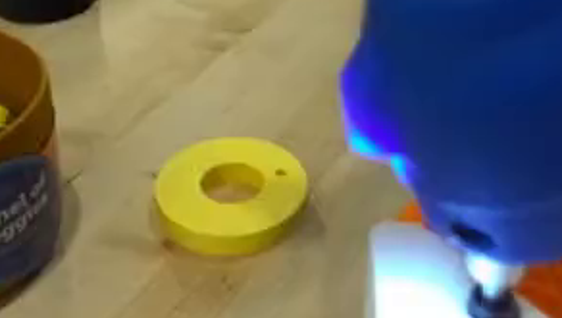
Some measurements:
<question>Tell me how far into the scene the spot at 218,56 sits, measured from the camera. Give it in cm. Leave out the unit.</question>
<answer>56.1</answer>
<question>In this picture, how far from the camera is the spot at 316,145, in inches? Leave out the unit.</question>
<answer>18.5</answer>
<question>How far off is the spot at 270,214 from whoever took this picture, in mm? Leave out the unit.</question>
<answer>395</answer>
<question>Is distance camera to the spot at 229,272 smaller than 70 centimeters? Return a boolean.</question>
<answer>true</answer>
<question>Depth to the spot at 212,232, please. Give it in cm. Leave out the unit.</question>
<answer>38.5</answer>
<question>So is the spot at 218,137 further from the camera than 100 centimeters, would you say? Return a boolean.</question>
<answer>false</answer>
